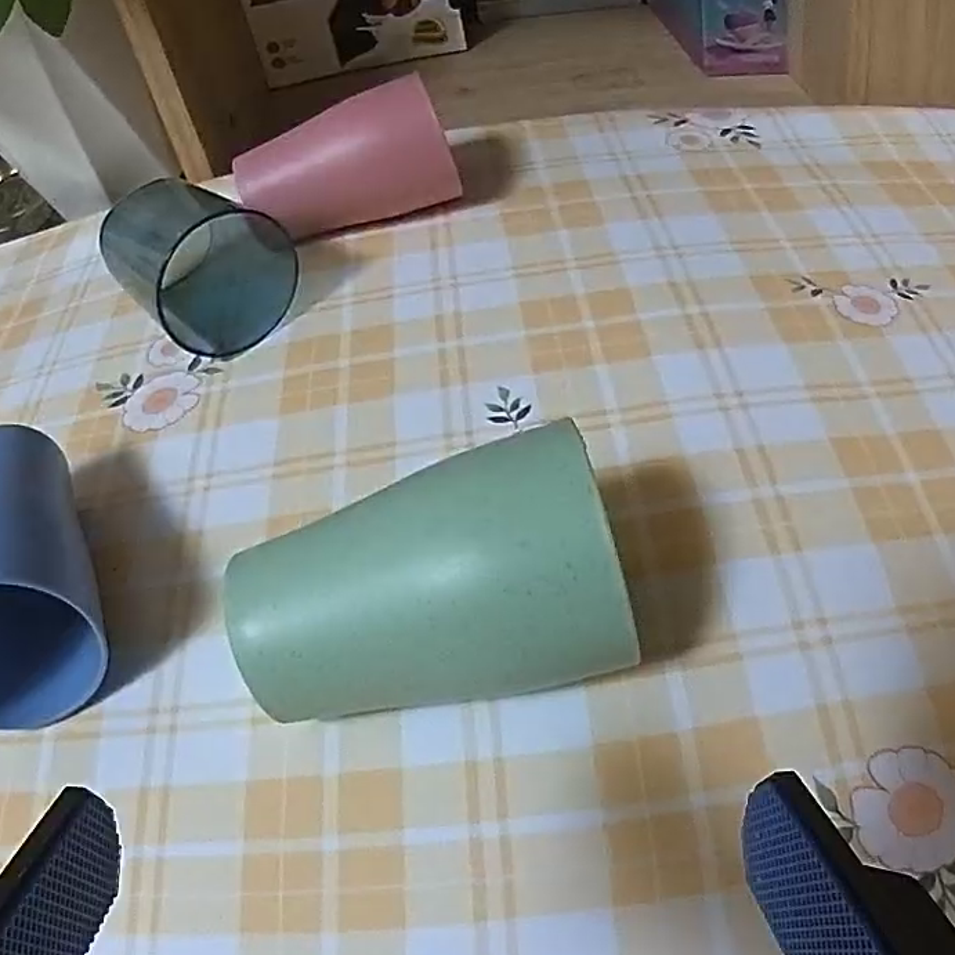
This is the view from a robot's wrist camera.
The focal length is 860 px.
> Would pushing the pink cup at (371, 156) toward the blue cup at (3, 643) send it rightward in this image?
no
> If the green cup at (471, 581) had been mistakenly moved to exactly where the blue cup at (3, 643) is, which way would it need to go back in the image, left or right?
right
